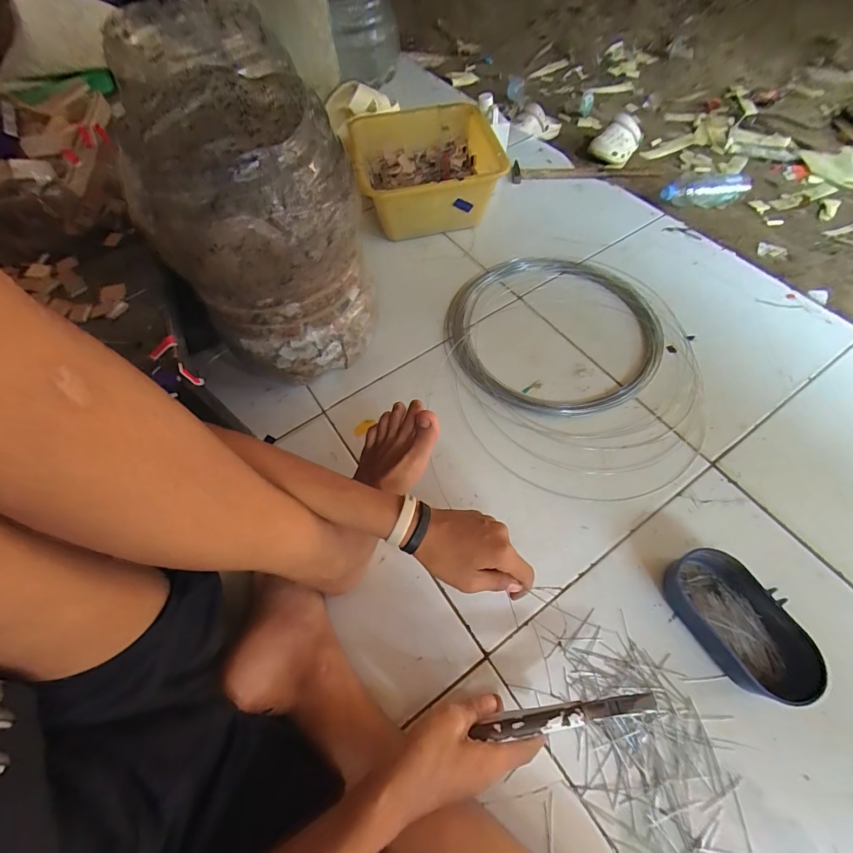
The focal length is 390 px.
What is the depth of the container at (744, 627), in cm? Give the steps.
Endpoints: (683, 554), (812, 704)
Physical size ≈ 21.8 cm
Size in pixels = √((812 - 683)² + (704 - 554)²) = 198 px
Depth = focal length × physical size / size in pixels = 390 × 21.8 / 198 = 42.9 cm
